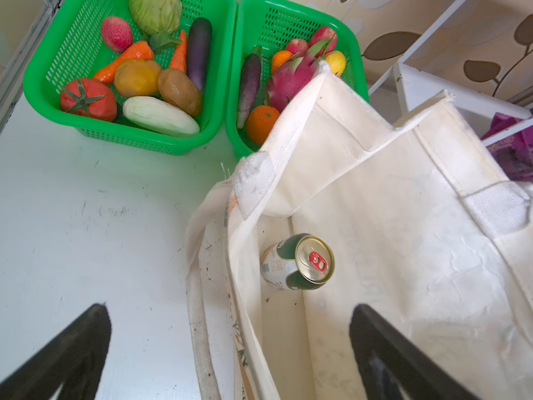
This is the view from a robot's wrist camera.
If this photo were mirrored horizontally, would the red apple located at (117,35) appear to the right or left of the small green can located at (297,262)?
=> right
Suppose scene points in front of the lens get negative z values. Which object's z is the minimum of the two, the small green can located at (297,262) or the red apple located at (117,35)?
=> the red apple
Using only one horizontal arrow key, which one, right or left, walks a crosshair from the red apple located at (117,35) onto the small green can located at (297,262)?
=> right
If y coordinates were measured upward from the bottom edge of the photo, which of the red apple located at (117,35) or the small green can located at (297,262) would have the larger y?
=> the red apple
